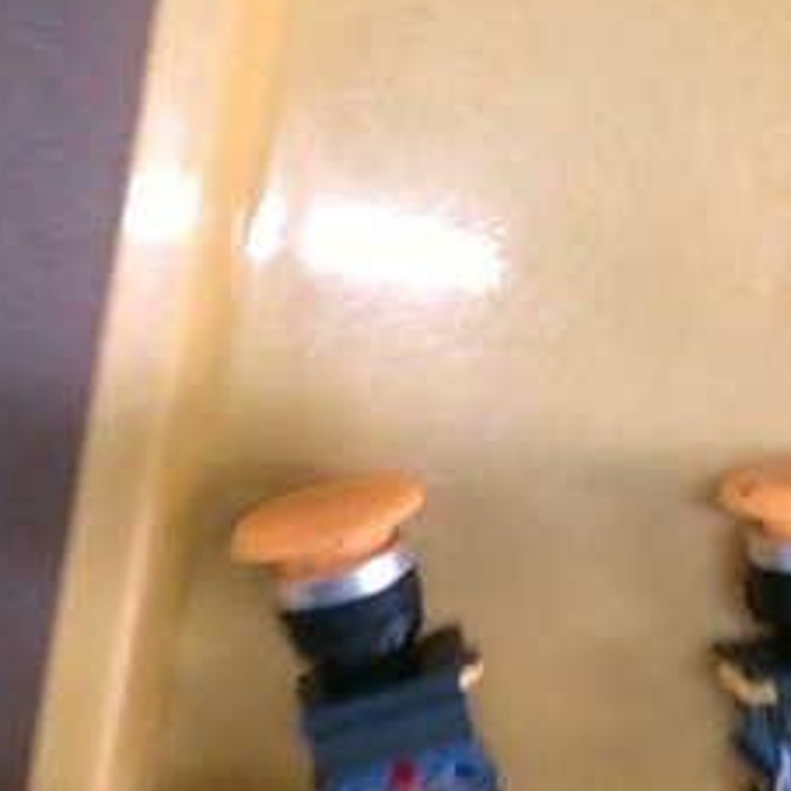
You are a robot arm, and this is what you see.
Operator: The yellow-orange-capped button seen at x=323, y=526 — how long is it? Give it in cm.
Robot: Around 3.9 cm long.
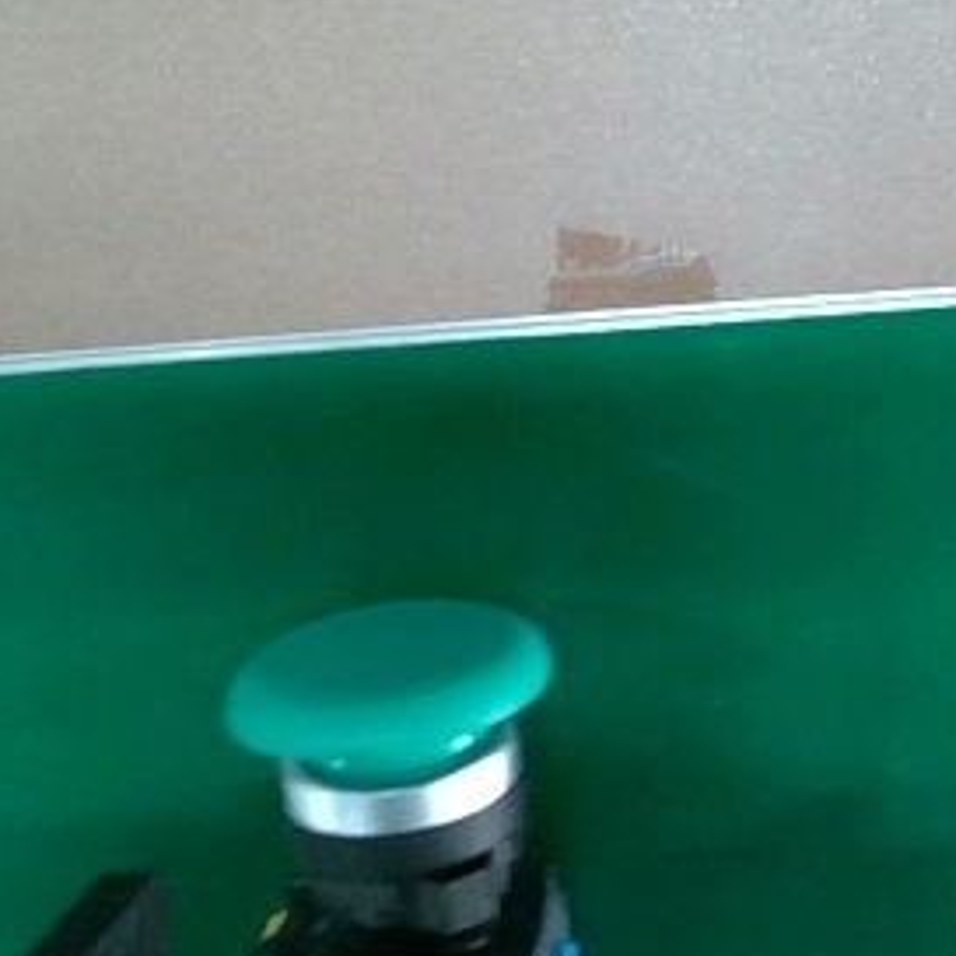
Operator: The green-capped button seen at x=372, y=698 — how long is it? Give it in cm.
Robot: Around 4.0 cm long.
